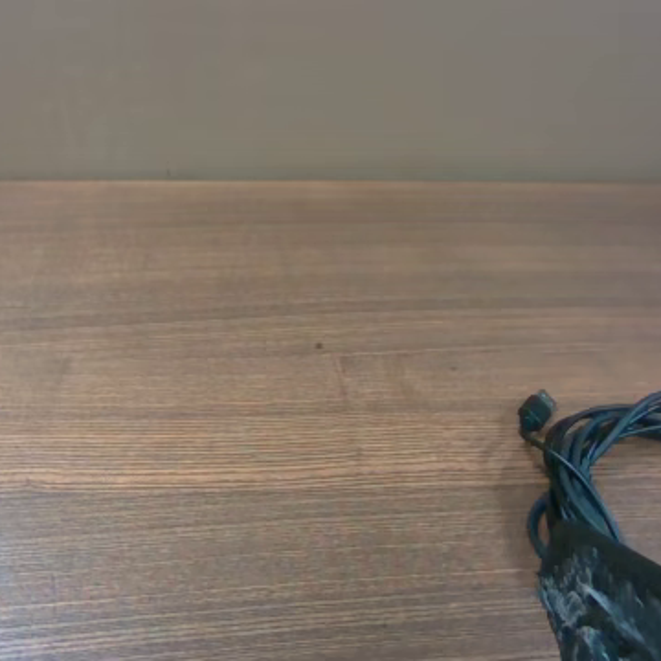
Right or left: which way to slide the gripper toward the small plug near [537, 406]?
Right, that's it.
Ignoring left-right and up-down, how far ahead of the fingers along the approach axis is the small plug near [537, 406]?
Roughly 20.4cm ahead of the tips.
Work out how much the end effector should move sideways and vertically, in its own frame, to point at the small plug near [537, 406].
The gripper should go 14.8cm to the right and 10.8cm down.
